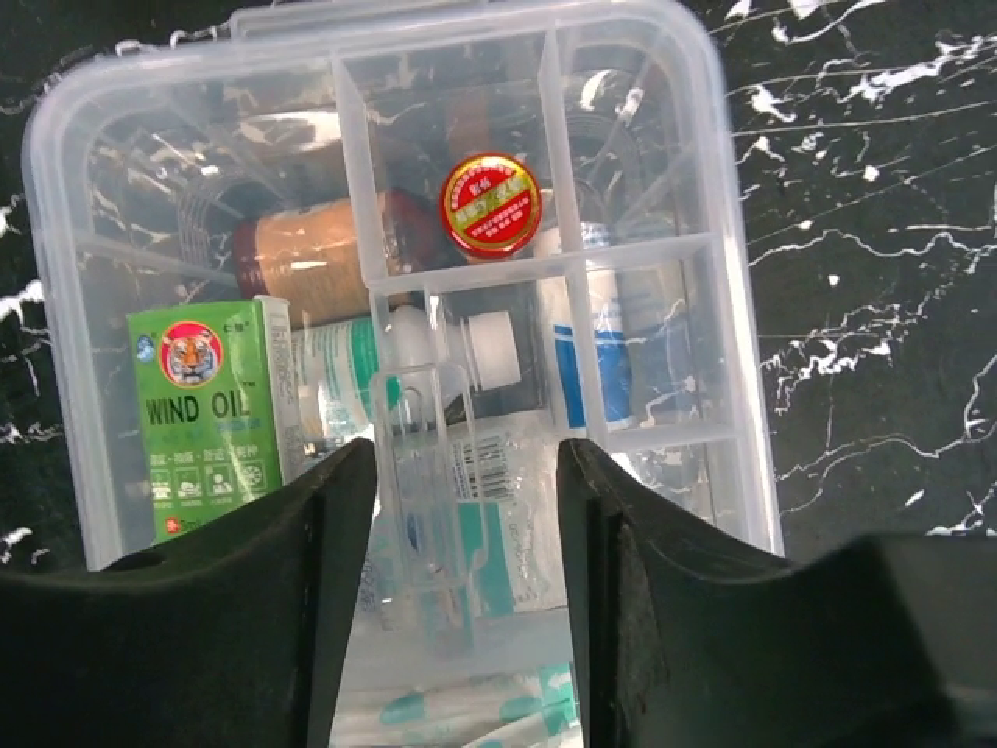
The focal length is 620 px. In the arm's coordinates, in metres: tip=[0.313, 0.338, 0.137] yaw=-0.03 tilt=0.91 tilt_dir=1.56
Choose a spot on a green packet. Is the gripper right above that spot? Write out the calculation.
Green packet: at (220, 416)
Spot straight below the gripper: (480, 426)
Error right in the image: about -0.056 m
Error up in the image: about 0.008 m
Image right, in the arm's axes = (cos(yaw), sin(yaw)) = (cos(-0.03), sin(-0.03)) = (1.000, -0.030)
Image up, in the arm's axes = (-sin(yaw), cos(yaw)) = (0.030, 1.000)
Move = error right * image right + error up * image up = -0.056 * (1.000, -0.030) + 0.008 * (0.030, 1.000) = (-0.056, 0.010) m
Target = tip + move = (0.313, 0.338) + (-0.056, 0.010) = (0.257, 0.348) m
Length of the move = sqrt((-0.056)^2 + 0.010^2) = 0.057 m
Lined up (within 0.02 m)? 0.057 >= 0.02, so no
